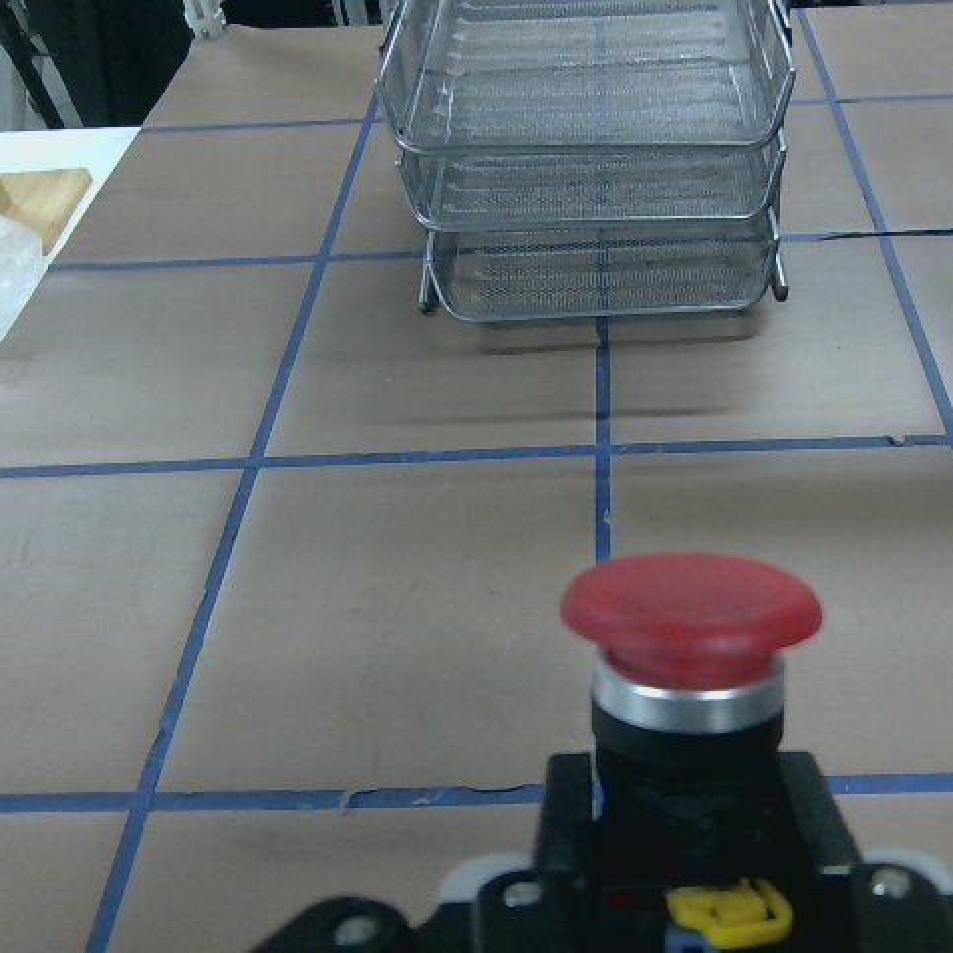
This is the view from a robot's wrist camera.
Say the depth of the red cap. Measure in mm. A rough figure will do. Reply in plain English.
About 124 millimeters from the camera.
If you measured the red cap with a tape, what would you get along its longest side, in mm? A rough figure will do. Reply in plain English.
37 millimeters or so.
